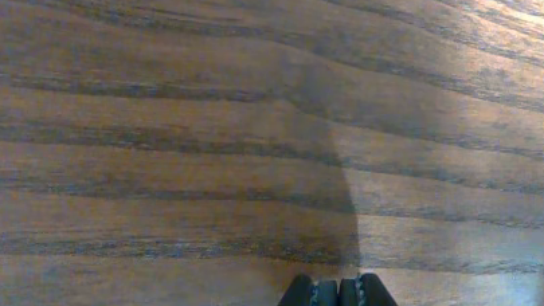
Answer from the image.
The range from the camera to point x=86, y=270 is 8.5 cm.
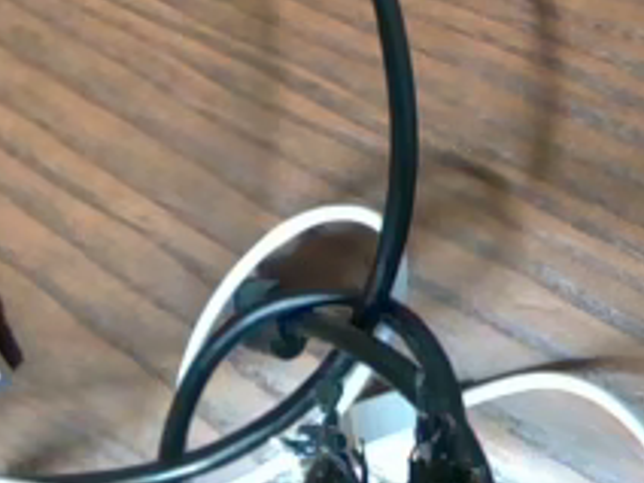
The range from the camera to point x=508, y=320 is 19.9 cm.
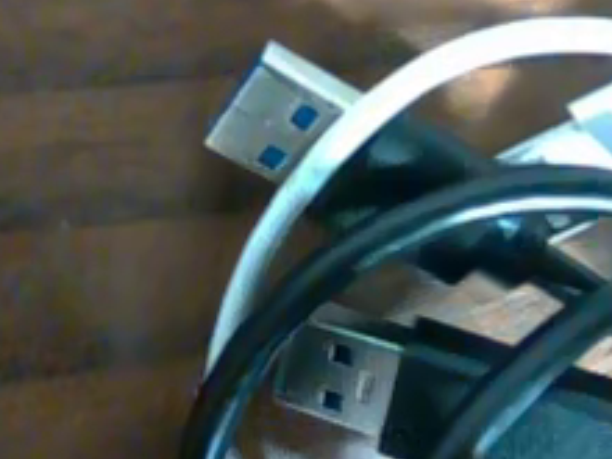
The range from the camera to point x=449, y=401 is 8.7 cm.
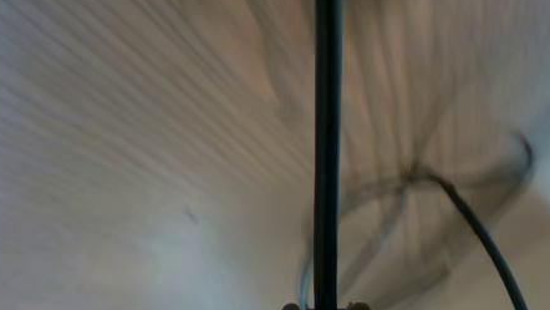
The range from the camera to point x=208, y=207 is 17.7 cm.
